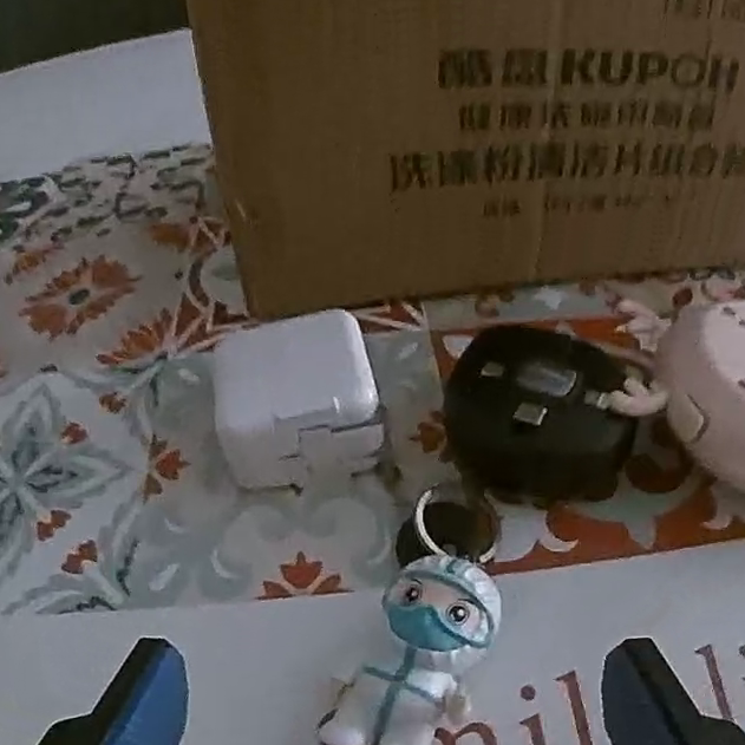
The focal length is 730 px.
**Question:** If the image were flipped left-to-right, on which side of the little masked figurine @ (x=444, y=606) would the white charger @ (x=299, y=409) be, left or right?
[A] left
[B] right
**Answer:** [B] right

**Question:** If a detector's box slid from the little masked figurine @ (x=444, y=606) onto the white charger @ (x=299, y=409) by mistake, did it slide left or right?
[A] left
[B] right
**Answer:** [A] left

**Question:** Zoomed in at the bottom of this image and scrolling up, which of the little masked figurine @ (x=444, y=606) or the white charger @ (x=299, y=409) comes into view first?
[A] the little masked figurine
[B] the white charger
**Answer:** [A] the little masked figurine

